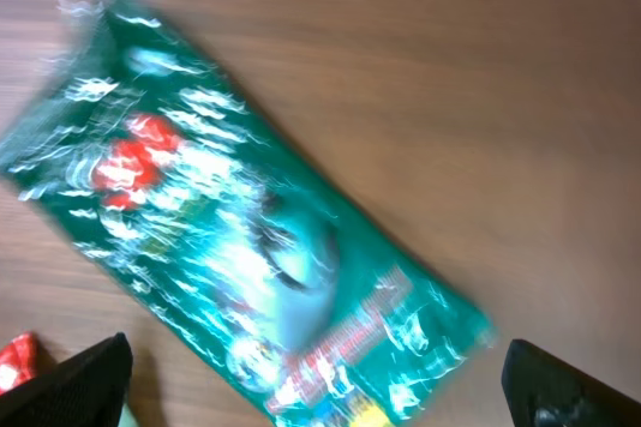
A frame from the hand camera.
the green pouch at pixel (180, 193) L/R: Left.
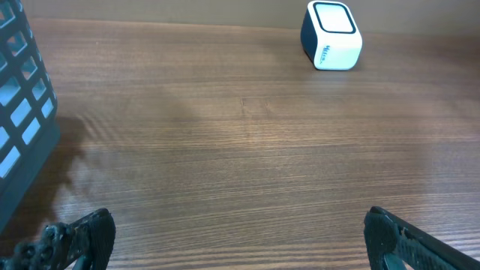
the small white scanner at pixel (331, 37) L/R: Right.
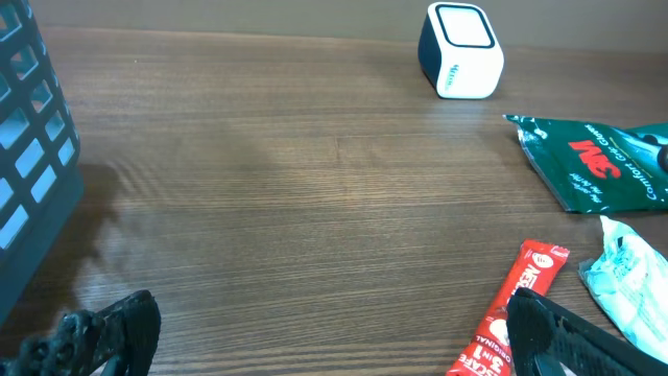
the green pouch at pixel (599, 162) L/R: Right.
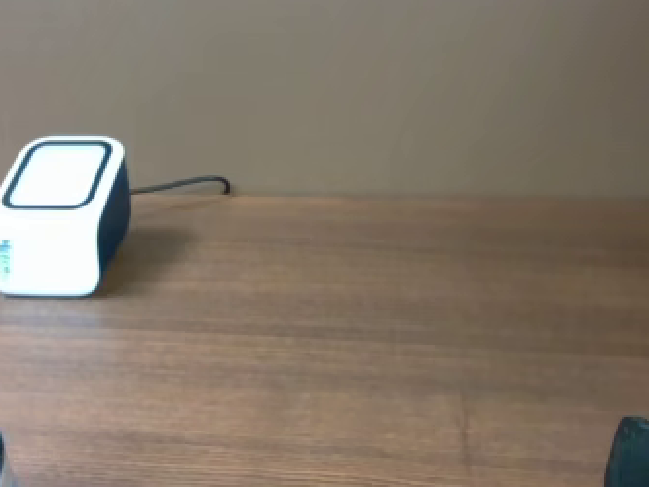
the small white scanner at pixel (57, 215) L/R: Left.
